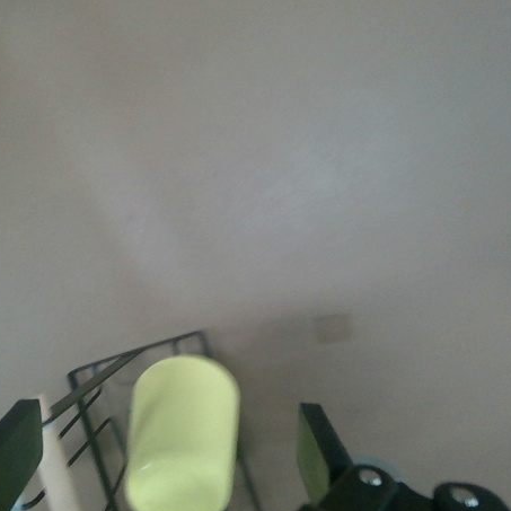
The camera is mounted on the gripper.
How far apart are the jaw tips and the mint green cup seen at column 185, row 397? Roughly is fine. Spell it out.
Seven centimetres.
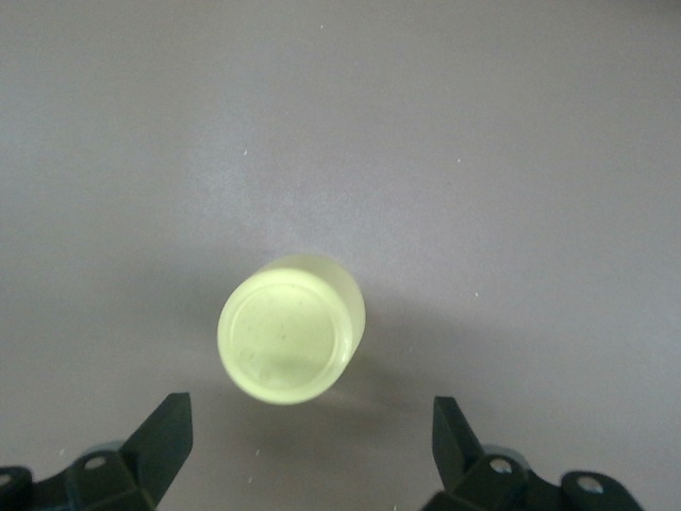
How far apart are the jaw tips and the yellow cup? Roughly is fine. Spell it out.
Four centimetres.
